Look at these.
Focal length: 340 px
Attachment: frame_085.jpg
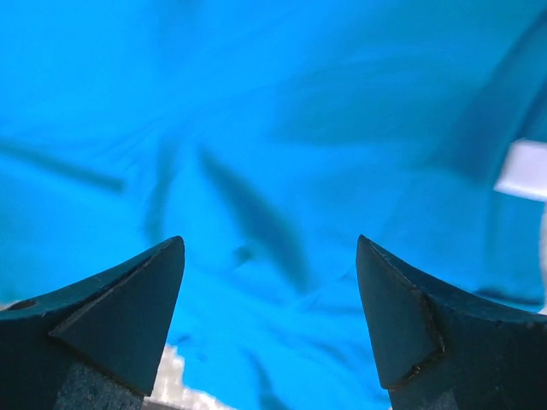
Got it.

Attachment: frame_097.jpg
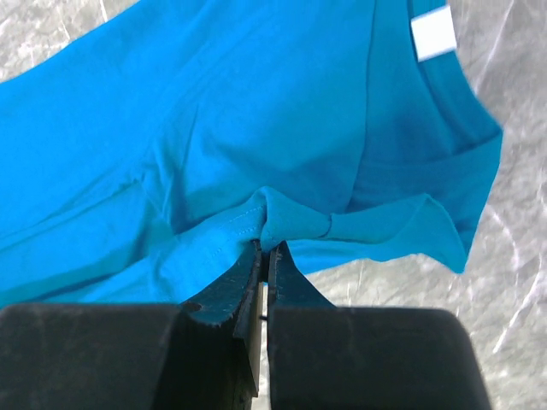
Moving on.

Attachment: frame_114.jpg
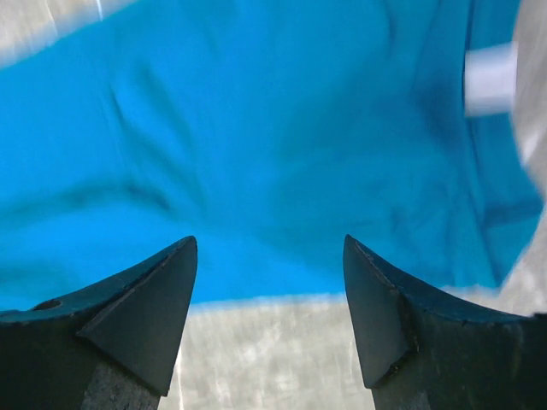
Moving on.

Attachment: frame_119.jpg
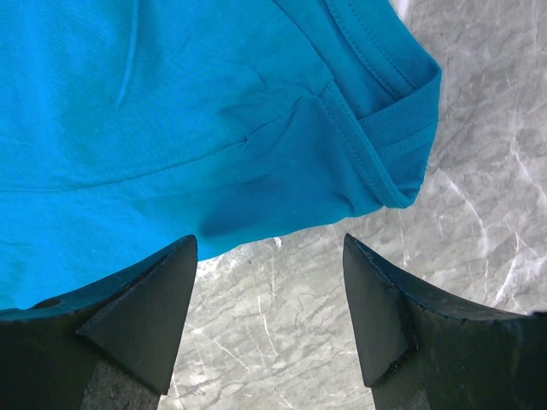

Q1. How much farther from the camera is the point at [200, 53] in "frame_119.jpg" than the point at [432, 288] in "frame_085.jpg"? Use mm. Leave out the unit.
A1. 59

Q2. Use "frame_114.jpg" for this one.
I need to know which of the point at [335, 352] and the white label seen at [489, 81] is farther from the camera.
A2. point at [335, 352]

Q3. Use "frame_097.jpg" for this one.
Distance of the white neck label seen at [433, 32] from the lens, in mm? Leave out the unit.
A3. 226

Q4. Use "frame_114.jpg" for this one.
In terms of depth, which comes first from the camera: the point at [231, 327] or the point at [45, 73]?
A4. point at [45, 73]

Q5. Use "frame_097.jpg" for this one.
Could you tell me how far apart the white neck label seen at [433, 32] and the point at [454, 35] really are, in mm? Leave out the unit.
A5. 15

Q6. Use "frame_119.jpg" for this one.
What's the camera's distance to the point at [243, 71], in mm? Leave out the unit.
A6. 150

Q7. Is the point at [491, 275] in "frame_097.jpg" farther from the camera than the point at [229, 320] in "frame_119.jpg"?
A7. Yes

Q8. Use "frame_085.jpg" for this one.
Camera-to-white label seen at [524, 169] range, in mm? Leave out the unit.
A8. 158

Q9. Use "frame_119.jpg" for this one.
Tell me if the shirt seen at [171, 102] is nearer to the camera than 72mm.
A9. No

